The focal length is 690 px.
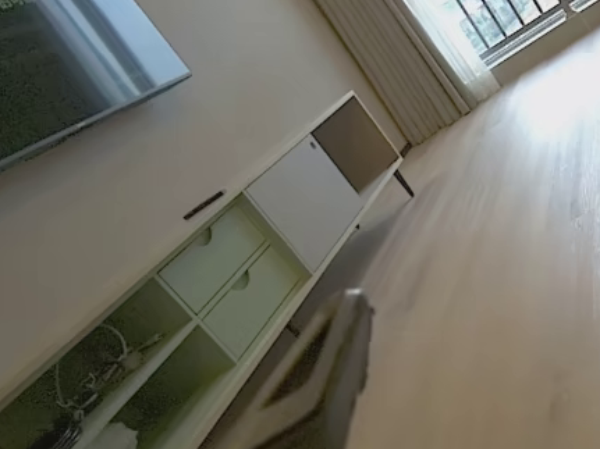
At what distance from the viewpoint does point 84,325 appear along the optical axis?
5.102 ft

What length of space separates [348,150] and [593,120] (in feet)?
2.734

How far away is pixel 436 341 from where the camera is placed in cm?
147.2

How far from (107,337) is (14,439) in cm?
27.9

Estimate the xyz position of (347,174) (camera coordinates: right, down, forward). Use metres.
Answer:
(0.157, -0.162, 2.313)

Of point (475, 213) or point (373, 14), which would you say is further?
point (373, 14)

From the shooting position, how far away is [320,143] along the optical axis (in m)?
2.295

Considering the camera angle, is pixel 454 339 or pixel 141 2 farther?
pixel 141 2

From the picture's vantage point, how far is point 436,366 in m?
1.385

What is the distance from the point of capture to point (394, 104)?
3.510 m

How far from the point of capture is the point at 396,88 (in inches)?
136.39

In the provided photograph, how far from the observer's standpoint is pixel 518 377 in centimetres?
112.9

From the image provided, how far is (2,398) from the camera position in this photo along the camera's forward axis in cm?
138.9

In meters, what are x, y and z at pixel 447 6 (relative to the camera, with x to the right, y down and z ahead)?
(0.729, -1.111, 3.417)

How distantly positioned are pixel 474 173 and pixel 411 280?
66.1 cm

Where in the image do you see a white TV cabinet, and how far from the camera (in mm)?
[199,309], 1698 mm

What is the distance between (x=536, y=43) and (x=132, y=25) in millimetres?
1840

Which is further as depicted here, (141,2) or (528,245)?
(141,2)
